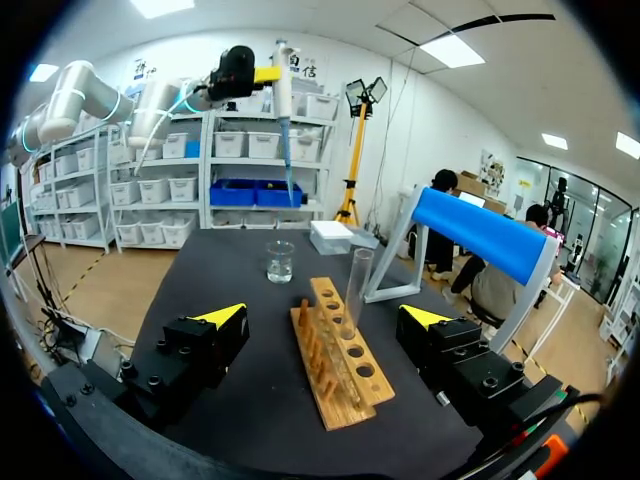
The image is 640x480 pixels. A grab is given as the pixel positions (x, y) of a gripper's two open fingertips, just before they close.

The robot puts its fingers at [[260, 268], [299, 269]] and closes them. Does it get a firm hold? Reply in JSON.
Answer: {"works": false, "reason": "slips"}

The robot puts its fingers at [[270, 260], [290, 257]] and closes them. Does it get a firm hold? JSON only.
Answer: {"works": false, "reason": "too_narrow"}

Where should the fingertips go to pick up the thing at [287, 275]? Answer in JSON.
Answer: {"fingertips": [[262, 257], [298, 259]]}

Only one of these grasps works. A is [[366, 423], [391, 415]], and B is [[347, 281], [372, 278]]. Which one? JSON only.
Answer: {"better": "B", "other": "slips"}

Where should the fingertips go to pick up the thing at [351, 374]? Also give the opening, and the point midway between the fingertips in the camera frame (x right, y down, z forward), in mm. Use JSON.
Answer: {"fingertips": [[332, 268], [385, 278]], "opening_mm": 60, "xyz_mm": [38, 43, 226]}

